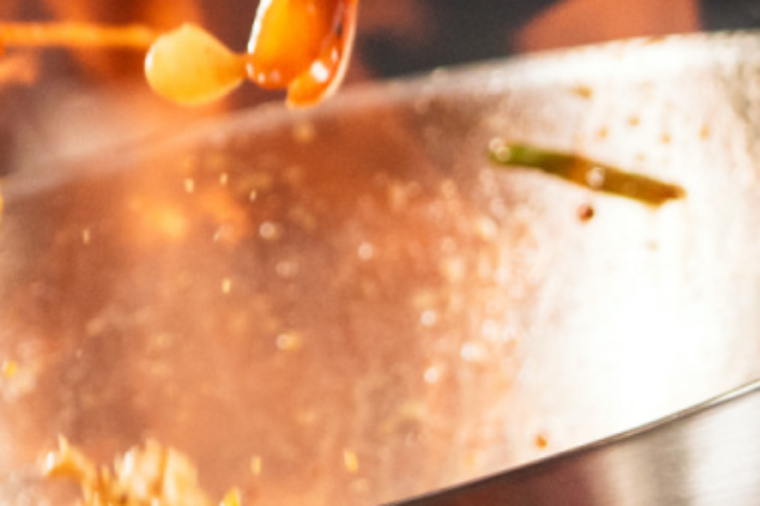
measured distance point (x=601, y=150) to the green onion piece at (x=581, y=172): 0.006 metres.
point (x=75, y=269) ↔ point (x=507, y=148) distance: 0.086 metres.
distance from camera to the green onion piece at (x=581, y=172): 0.847 metres.
